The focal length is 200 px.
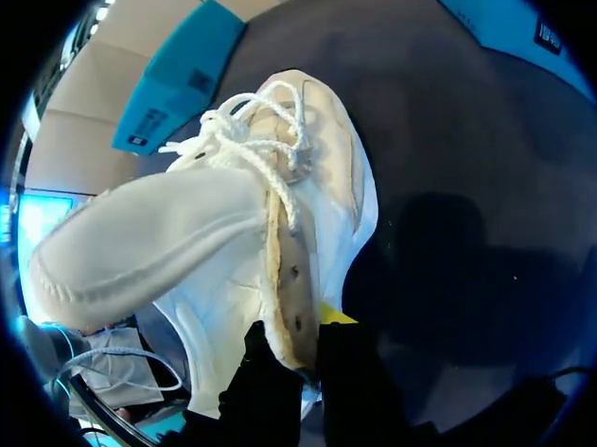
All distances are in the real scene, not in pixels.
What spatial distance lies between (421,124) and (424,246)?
9.8cm

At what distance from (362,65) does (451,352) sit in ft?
0.914

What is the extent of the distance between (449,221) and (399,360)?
0.118 m

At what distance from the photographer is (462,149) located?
106 millimetres

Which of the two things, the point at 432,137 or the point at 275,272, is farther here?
the point at 432,137

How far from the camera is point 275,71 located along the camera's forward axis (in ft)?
0.684

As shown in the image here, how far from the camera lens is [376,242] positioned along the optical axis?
5.49 inches

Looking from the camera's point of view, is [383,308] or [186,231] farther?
[383,308]

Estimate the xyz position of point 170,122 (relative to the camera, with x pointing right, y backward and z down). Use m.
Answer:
(-0.266, -0.309, -0.208)

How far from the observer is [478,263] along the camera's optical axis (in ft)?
0.319

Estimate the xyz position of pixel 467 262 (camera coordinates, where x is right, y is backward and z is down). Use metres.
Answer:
(0.120, -0.102, 0.027)

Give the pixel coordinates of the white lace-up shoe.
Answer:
(272,234)

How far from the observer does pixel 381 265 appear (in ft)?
0.446

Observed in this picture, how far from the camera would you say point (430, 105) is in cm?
11.8

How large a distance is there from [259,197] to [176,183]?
42 millimetres

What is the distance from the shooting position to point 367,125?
0.147 meters

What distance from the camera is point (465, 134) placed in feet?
0.339

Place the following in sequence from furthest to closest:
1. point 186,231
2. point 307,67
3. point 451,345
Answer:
point 307,67
point 451,345
point 186,231
